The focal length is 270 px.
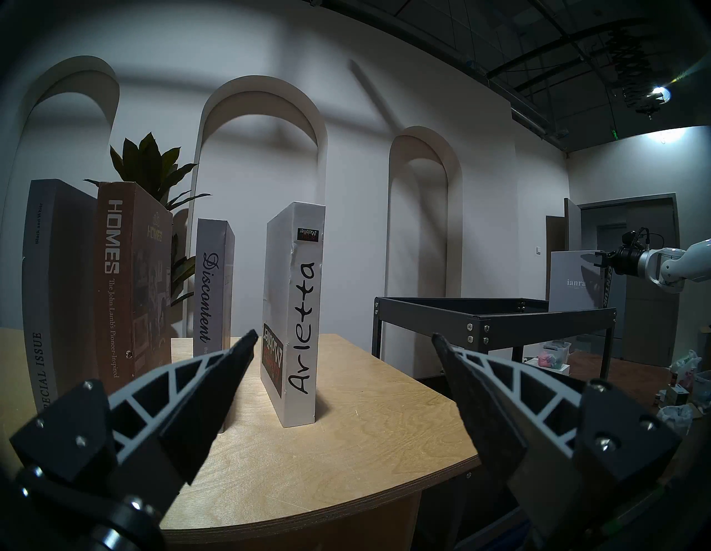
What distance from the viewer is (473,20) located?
3222mm

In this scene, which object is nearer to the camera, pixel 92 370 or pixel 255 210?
pixel 92 370

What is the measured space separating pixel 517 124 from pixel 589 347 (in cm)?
349.1

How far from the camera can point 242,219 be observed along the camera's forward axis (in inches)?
67.67

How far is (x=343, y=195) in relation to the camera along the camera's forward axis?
71.57 inches

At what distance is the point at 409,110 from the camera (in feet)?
6.783

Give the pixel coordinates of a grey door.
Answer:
(646, 318)

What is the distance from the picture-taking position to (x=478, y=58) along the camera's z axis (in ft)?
11.933

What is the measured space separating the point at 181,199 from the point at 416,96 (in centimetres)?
195.1

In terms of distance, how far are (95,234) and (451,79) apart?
2.988 metres

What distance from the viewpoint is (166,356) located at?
14.73 inches

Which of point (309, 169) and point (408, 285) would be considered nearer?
point (309, 169)

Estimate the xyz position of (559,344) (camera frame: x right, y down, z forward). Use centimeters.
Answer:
(170.1, 57.4, 196.4)

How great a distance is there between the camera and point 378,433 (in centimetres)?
30.7

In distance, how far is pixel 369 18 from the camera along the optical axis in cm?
190.4

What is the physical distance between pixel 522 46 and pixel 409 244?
4281 millimetres

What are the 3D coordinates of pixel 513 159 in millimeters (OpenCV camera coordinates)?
(1762, -1218, 2667)

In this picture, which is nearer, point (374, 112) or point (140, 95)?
point (140, 95)
